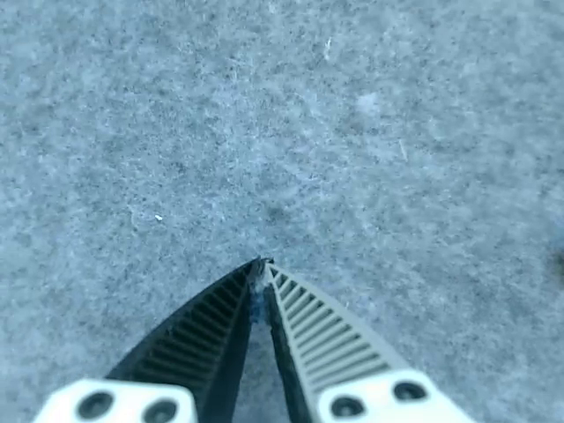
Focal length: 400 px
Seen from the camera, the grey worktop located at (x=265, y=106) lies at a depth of 13.4 cm.
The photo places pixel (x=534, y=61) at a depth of 12.2 cm.
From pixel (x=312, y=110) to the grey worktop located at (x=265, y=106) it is 1.6 cm.
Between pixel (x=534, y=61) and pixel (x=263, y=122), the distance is 8.6 cm.
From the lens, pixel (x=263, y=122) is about 13.4 cm away.
